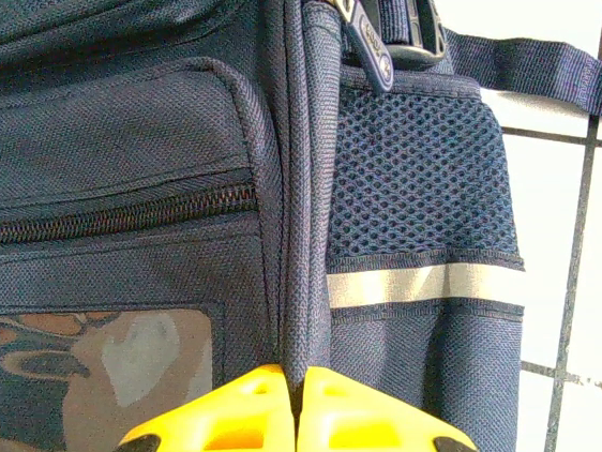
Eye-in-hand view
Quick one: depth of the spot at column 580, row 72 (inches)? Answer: Roughly 7 inches.
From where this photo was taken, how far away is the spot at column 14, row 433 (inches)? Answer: Estimated at 5 inches.
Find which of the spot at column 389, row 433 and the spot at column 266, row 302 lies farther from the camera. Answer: That's the spot at column 266, row 302.
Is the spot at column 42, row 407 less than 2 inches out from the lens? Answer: no
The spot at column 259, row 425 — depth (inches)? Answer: Roughly 3 inches from the viewpoint.
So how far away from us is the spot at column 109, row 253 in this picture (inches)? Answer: Estimated at 4 inches.
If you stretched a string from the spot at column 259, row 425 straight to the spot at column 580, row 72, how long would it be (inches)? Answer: It comes to 8 inches.
